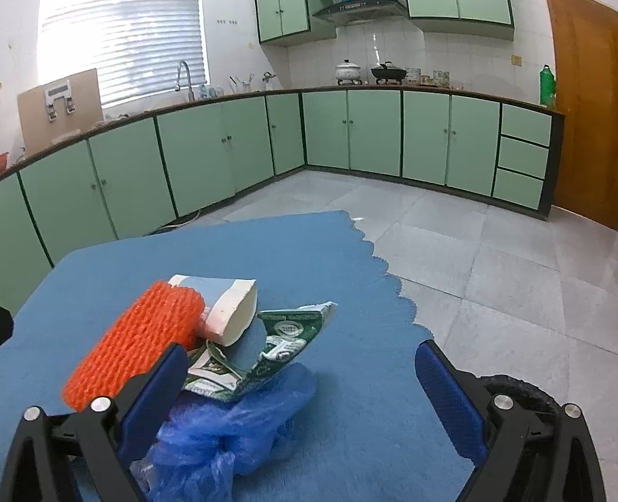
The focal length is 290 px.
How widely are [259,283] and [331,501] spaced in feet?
0.752

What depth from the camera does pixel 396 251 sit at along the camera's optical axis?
1324mm

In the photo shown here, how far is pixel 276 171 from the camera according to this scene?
2.351 meters

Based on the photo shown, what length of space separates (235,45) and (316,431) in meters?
2.992

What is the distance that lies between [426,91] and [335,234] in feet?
6.202

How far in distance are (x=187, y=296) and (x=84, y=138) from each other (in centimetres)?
154.9

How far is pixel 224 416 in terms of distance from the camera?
0.402 feet

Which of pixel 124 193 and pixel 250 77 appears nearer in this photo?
pixel 124 193

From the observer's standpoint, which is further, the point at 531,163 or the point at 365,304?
the point at 531,163

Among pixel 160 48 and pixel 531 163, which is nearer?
pixel 531 163

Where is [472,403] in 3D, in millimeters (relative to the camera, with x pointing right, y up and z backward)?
(48, -44, -65)

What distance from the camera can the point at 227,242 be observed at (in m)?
0.398

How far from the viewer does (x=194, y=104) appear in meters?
1.555

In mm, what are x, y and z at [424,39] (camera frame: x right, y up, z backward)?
(1034, 1883, -1853)

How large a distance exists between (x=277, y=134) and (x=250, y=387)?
7.754 feet

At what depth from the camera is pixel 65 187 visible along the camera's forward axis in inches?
41.82

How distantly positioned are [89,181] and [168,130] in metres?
0.574

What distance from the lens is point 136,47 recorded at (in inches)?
57.09

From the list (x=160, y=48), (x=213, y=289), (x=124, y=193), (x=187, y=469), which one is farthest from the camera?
(x=160, y=48)

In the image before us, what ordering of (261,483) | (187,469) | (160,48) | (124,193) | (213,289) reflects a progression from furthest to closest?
(160,48) → (124,193) → (213,289) → (261,483) → (187,469)

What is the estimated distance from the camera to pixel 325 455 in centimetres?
14.4

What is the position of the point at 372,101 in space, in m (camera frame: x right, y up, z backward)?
(0.496, 1.163, -1.964)

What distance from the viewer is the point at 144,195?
4.894ft
